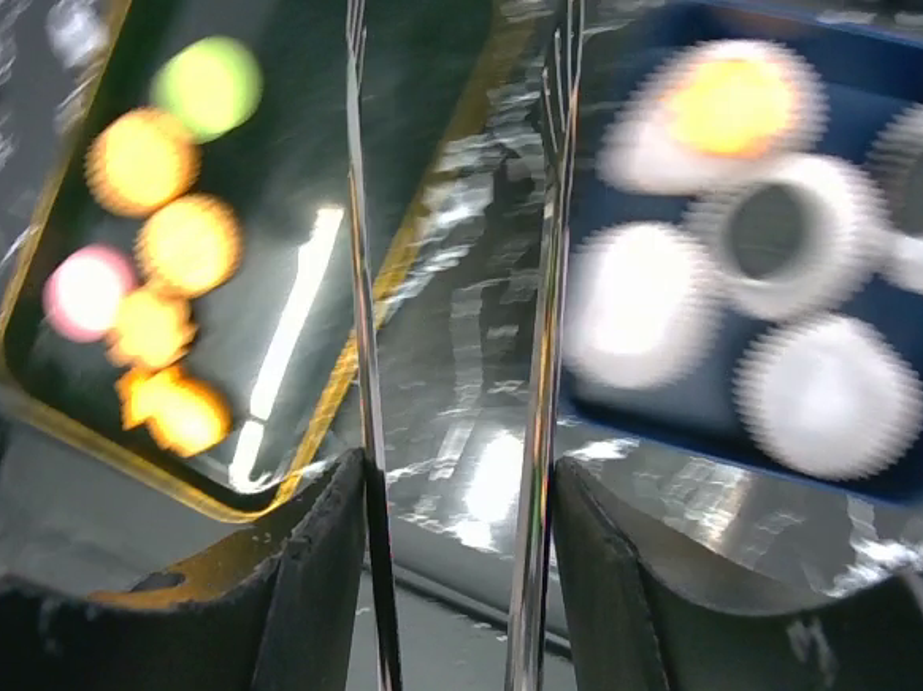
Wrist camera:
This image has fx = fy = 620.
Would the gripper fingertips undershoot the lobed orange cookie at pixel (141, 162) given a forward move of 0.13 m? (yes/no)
Yes.
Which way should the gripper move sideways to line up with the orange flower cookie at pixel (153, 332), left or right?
Left.
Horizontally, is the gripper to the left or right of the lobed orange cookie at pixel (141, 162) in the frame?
Right.
